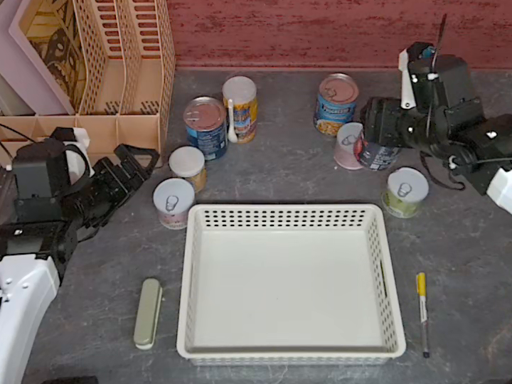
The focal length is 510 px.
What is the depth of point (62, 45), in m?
1.030
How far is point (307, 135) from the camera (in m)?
1.125
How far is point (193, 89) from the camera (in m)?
1.201
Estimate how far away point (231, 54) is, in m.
1.240
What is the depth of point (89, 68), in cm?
110.2
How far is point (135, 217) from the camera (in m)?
0.984
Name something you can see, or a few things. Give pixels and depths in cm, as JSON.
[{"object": "pink folder", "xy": [6, 39], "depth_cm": 88.1}, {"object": "beige oblong case", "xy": [151, 291], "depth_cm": 85.7}, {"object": "yellow capped pen", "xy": [422, 278], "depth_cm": 89.9}, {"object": "yellow black patterned magazine", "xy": [54, 23], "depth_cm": 101.9}]
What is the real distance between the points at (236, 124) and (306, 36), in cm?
29.7
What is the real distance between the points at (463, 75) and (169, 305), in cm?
60.7
